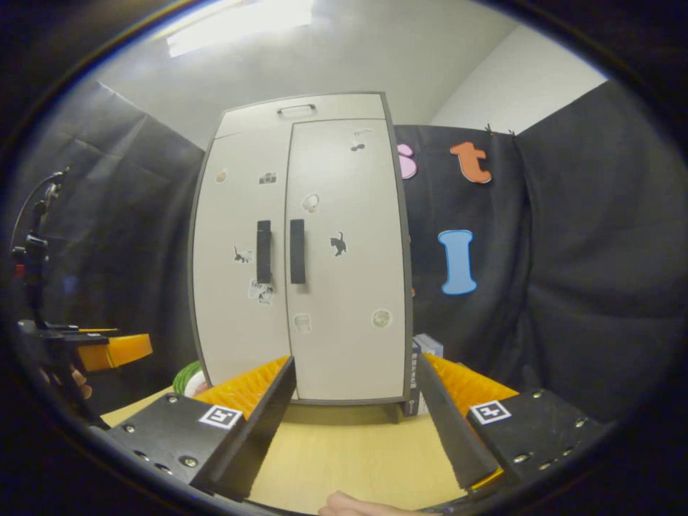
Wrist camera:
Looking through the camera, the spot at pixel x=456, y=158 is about 99.6 cm away.
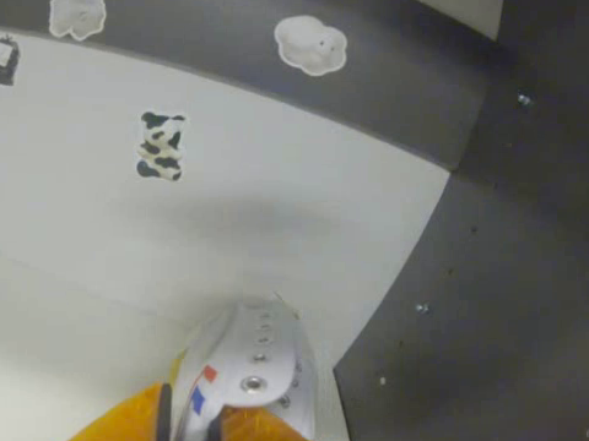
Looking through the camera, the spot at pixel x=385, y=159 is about 28.9 cm away.
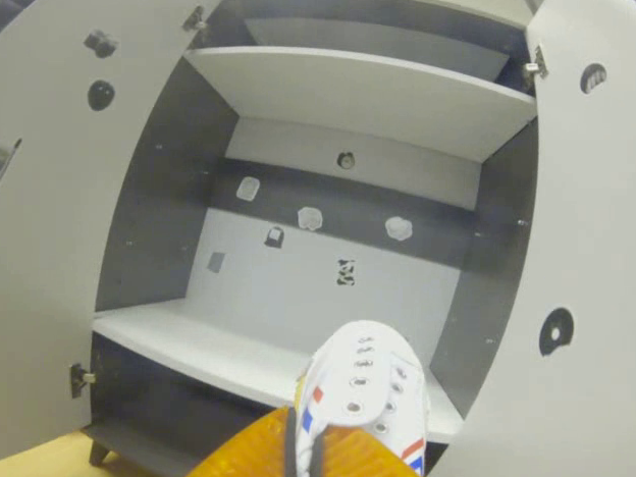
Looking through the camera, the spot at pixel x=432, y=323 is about 58.1 cm away.
